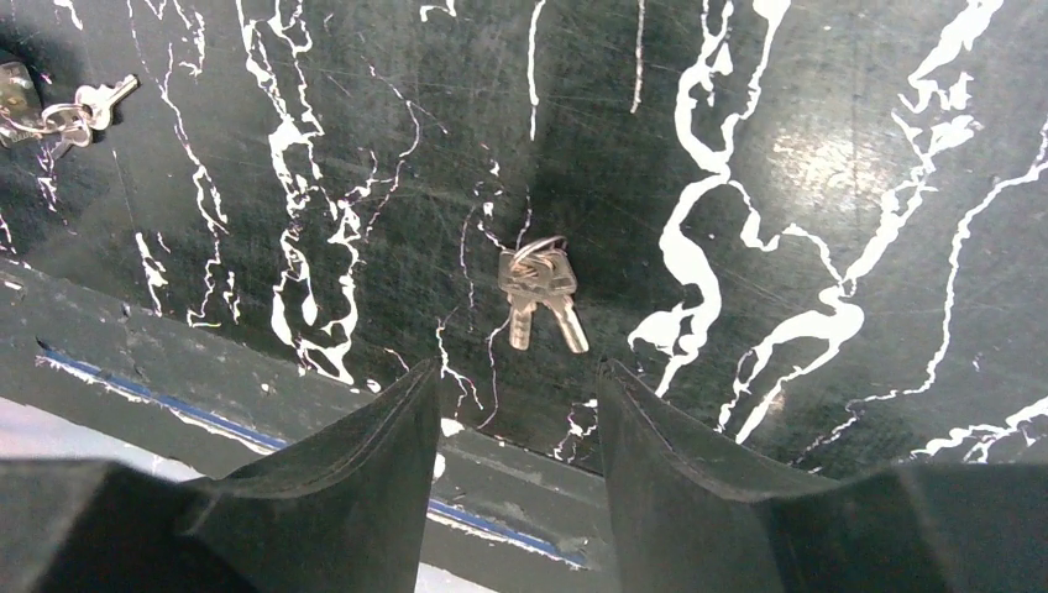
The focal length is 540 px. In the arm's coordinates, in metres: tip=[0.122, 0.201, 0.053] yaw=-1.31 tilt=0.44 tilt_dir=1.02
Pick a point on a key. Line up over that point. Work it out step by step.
Key: at (99, 98)
Going straight down, the gripper lands at: (553, 298)
Error right in the image ≈ -0.168 m
Error up in the image ≈ 0.056 m
Image right, in the arm's axes = (cos(yaw), sin(yaw)) = (cos(-1.31), sin(-1.31)) = (0.258, -0.966)
Image up, in the arm's axes = (-sin(yaw), cos(yaw)) = (0.966, 0.258)
Move = error right * image right + error up * image up = -0.168 * (0.258, -0.966) + 0.056 * (0.966, 0.258) = (0.011, 0.177) m
New position = tip + move = (0.122, 0.201) + (0.011, 0.177) = (0.133, 0.378) m
Distance to move = sqrt(0.011^2 + 0.177^2) = 0.177 m
Lined up before moving (within 0.02 m)? 0.177 >= 0.02, so no
